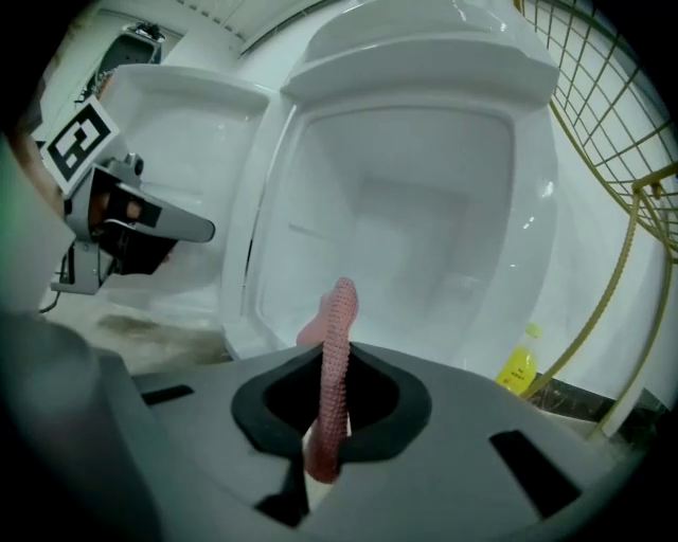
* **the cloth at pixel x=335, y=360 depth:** 79 mm
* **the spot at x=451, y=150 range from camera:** 159 mm
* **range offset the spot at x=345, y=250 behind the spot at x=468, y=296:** 116 mm
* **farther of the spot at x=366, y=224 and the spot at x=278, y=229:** the spot at x=366, y=224
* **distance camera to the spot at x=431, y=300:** 233 mm
